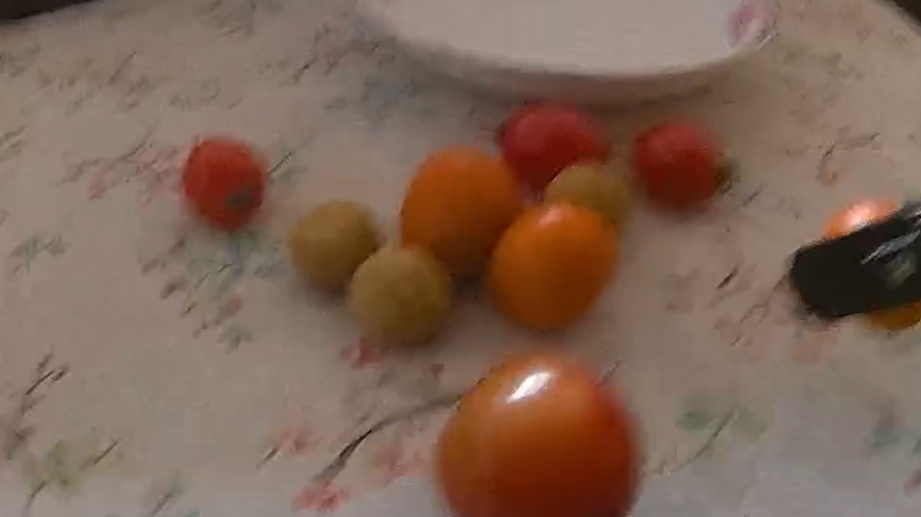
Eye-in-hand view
How far does the small orange located at [552, 268] sit from the large red tomato located at [541, 448] in meters?
0.069
Test: the small orange located at [552, 268] width greater than 0.01 m?
Yep.
what is distance of the small orange located at [552, 268] to the camera
[meters]
0.194
